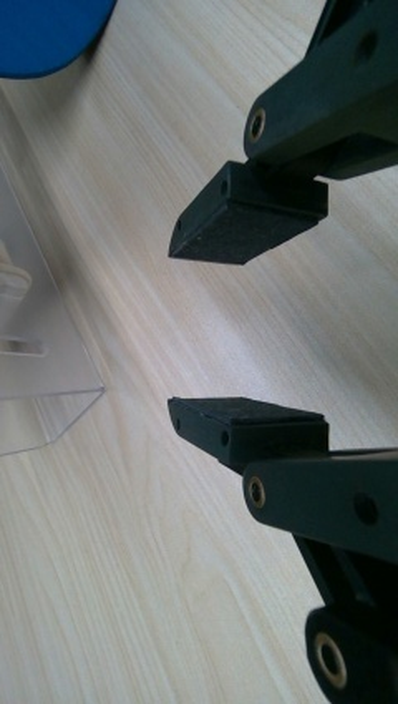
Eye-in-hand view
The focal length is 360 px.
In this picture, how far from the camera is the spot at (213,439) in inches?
Roughly 3.3 inches
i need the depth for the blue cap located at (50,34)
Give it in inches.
Roughly 7.6 inches
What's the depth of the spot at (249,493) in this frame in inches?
Roughly 3.0 inches
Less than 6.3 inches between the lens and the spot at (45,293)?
No
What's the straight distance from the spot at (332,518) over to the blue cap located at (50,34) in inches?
Roughly 10.3 inches
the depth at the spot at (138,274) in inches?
Roughly 7.5 inches
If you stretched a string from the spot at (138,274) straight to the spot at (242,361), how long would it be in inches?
Roughly 3.0 inches
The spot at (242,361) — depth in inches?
Roughly 6.0 inches
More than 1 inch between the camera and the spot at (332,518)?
Yes
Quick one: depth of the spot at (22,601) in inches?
Roughly 9.8 inches
